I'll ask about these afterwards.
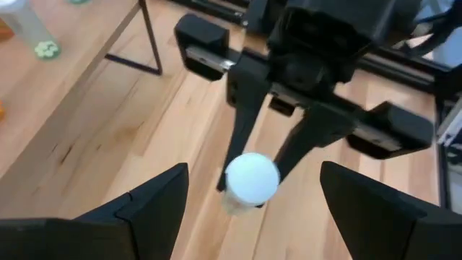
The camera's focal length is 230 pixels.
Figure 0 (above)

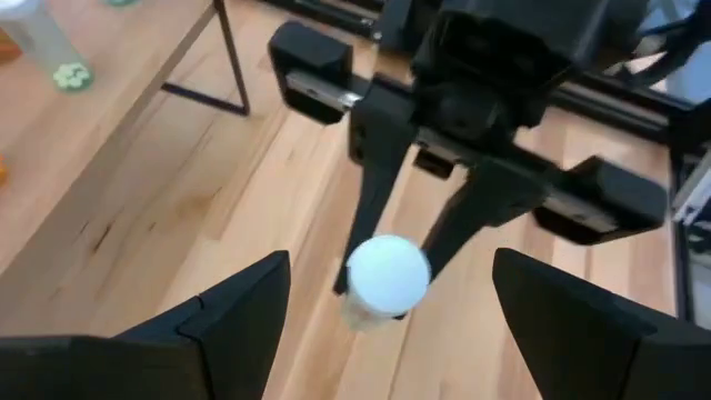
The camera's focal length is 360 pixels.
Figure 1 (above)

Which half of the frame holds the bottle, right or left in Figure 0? left
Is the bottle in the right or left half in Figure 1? left
